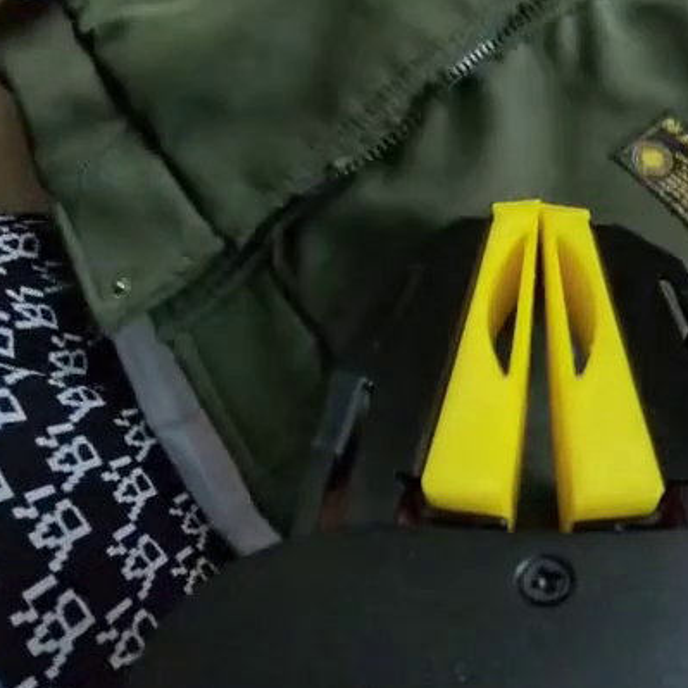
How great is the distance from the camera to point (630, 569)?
47 millimetres

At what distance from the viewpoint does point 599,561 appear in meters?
0.05

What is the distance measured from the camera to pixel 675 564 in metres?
0.04

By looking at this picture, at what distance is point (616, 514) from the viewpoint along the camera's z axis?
0.06 m

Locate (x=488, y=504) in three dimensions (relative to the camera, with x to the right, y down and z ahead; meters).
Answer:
(0.018, 0.023, 0.064)

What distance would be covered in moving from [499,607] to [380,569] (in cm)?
1.4

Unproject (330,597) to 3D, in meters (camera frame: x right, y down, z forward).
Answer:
(-0.004, 0.030, 0.057)

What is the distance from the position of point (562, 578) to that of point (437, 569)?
1.4 cm

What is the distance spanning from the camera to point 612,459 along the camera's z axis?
6.1cm

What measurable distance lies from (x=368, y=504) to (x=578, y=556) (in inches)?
1.14

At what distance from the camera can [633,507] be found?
2.27 inches

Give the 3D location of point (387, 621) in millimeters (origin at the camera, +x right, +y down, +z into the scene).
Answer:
(2, 32, 53)

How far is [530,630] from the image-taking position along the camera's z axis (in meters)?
0.05

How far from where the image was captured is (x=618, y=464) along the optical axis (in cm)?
6.0

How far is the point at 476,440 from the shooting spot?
0.07 metres

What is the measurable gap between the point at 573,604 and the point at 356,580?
0.02 m
